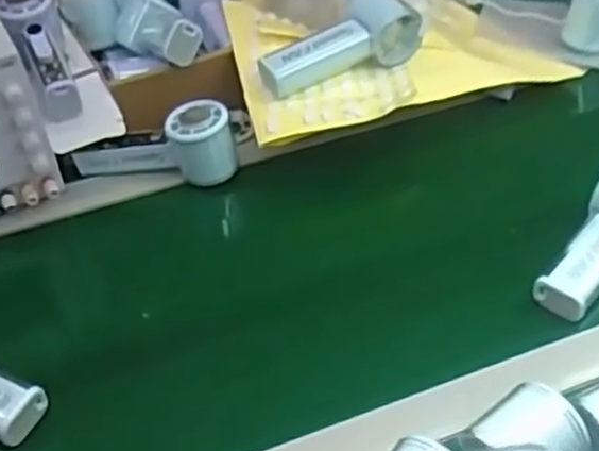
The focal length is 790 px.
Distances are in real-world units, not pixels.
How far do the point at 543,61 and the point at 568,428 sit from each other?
49.7 centimetres

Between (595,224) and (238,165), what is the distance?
32.7 cm

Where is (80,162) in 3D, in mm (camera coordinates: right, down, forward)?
(-210, -60, 759)

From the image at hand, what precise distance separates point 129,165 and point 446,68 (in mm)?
335

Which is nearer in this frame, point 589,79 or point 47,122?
point 47,122

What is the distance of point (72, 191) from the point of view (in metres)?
0.737

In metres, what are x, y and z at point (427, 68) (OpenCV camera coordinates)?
(0.131, -0.160, 0.804)

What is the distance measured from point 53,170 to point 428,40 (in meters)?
0.418

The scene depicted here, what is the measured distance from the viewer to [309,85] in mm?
740

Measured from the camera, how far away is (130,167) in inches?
29.31

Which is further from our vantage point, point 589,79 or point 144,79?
point 589,79

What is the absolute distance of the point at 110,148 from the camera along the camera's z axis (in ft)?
2.445

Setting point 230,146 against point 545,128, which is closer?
point 230,146

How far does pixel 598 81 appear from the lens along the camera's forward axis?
900 mm

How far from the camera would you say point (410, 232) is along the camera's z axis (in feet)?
3.001

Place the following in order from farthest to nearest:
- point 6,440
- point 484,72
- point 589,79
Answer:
point 589,79 → point 484,72 → point 6,440

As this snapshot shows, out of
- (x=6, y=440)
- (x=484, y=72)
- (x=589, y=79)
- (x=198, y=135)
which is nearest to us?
(x=6, y=440)

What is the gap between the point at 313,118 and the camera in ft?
2.305

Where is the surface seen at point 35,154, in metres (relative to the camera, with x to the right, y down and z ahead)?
(-0.229, -0.061, 0.688)

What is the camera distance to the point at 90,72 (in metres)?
0.773

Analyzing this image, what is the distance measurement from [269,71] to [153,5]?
18.5cm

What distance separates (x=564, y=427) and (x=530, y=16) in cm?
61.7

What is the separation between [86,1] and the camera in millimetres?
874
